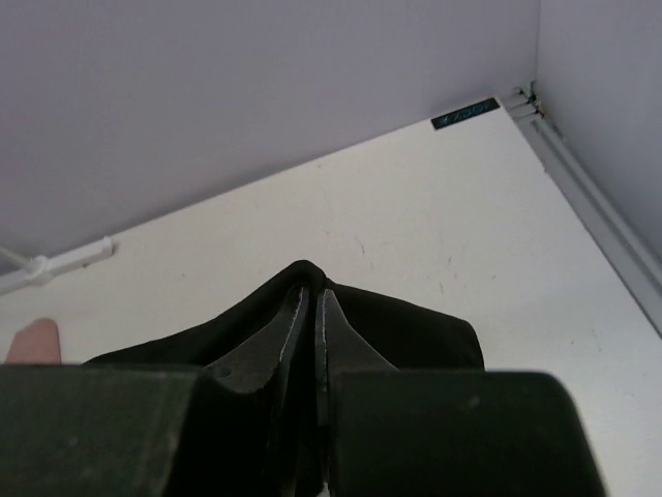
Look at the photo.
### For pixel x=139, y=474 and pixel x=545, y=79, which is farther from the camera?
pixel x=545, y=79

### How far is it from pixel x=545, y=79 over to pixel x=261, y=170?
501 mm

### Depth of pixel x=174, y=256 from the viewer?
728 mm

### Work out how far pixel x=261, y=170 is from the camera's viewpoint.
761 mm

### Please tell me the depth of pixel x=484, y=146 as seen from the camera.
622 mm

